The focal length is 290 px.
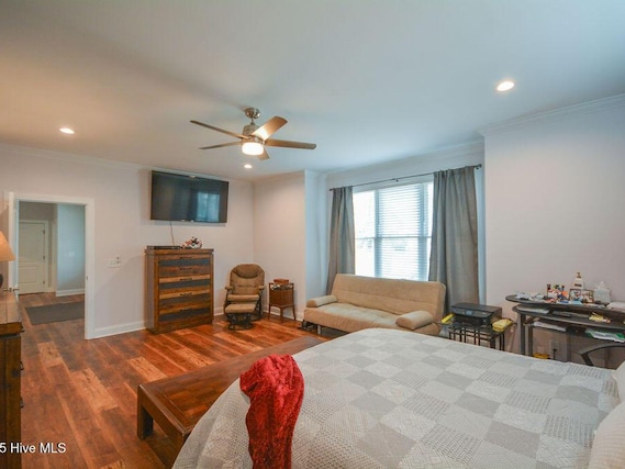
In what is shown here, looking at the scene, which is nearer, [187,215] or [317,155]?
[317,155]

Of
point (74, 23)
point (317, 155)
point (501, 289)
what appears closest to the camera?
point (74, 23)

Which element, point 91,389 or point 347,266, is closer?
point 91,389

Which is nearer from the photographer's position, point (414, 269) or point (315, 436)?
point (315, 436)

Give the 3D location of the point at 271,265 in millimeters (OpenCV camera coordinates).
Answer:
(-804, 608, 5781)

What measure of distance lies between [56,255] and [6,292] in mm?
6716

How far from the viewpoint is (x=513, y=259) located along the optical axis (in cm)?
302

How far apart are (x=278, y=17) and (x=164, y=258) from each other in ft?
13.0

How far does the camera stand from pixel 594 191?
2619 millimetres

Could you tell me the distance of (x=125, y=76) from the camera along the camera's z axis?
219 cm

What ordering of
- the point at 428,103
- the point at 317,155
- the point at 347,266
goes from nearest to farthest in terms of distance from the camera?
the point at 428,103
the point at 317,155
the point at 347,266

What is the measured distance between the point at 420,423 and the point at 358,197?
417 centimetres

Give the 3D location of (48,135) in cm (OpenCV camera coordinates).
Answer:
(-302, -113, 338)

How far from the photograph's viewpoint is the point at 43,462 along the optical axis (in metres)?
1.89

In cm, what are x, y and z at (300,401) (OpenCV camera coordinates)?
(-5, 76, 132)

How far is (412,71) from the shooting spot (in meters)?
2.14

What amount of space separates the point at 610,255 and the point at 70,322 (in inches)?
292

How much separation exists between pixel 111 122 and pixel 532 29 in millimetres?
3585

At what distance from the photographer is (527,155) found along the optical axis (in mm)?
2953

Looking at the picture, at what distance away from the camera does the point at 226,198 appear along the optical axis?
5684 millimetres

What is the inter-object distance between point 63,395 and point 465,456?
11.0 feet

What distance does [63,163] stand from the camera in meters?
4.13

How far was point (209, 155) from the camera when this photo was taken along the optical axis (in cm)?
418
